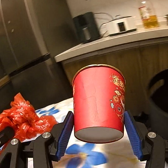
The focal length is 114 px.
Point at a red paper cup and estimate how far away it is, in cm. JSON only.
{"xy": [99, 104], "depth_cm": 10.9}
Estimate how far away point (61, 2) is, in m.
0.96
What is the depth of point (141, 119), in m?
0.84
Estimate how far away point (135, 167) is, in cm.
16.2
